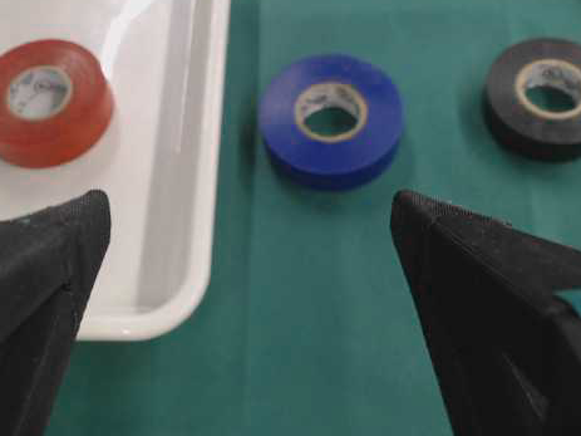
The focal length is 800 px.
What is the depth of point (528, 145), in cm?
40.0
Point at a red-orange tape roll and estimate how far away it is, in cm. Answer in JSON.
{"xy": [43, 103], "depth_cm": 44.7}
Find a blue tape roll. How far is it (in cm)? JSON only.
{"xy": [319, 83], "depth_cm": 42.5}
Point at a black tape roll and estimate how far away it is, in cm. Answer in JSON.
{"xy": [556, 65], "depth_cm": 41.5}
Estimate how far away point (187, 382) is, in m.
0.369
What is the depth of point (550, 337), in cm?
9.4
